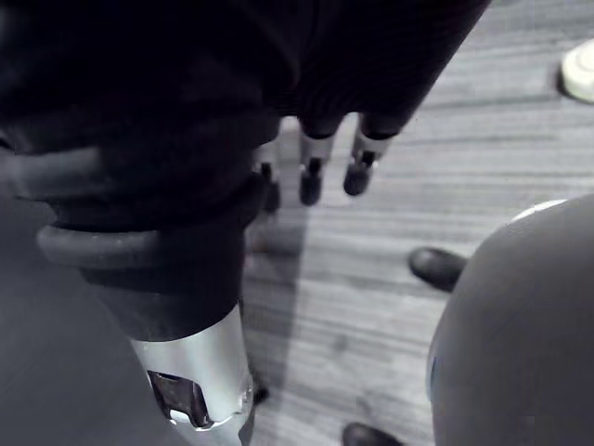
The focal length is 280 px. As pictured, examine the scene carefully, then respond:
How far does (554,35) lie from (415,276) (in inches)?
18.81

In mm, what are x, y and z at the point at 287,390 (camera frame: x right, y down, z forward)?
(-4, 338, 591)

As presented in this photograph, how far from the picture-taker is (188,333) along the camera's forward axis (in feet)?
0.237

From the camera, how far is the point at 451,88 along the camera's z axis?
1.701 ft

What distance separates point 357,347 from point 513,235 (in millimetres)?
432

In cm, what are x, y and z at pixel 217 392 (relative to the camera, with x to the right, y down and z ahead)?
(-2.2, 4.9, 8.5)

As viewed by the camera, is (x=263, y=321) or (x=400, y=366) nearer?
(x=400, y=366)

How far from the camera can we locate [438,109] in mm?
524

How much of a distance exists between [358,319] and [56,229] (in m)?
0.551

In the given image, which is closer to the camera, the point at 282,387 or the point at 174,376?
the point at 174,376

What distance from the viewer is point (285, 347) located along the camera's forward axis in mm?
604

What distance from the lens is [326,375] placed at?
0.563 meters

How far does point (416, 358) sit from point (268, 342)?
0.985 ft

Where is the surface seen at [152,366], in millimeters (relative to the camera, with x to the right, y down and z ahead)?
(-37, 37, 76)

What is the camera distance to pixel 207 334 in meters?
0.075

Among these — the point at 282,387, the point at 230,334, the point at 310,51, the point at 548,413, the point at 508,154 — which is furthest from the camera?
the point at 282,387

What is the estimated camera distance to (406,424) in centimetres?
49.6

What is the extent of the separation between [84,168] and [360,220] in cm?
54.9

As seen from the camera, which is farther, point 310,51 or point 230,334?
point 230,334

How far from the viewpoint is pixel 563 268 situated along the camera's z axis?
0.421ft

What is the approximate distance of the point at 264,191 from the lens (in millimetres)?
76

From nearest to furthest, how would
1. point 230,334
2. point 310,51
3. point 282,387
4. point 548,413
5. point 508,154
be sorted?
point 310,51 → point 230,334 → point 548,413 → point 508,154 → point 282,387

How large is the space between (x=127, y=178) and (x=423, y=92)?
0.288ft
